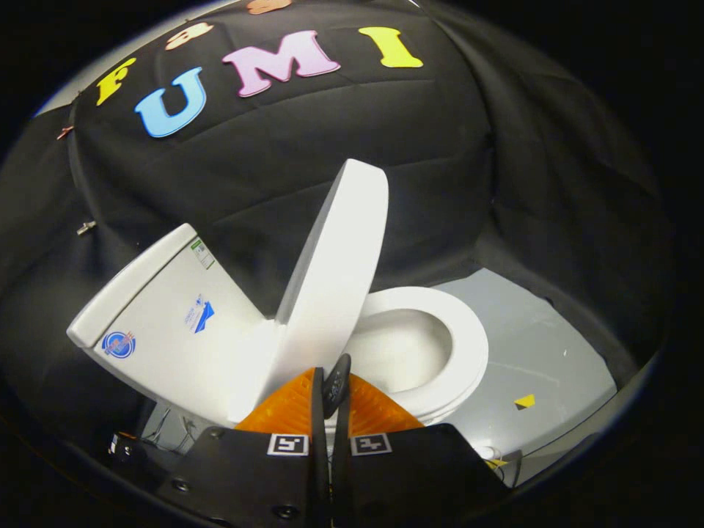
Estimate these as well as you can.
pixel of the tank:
(163,322)
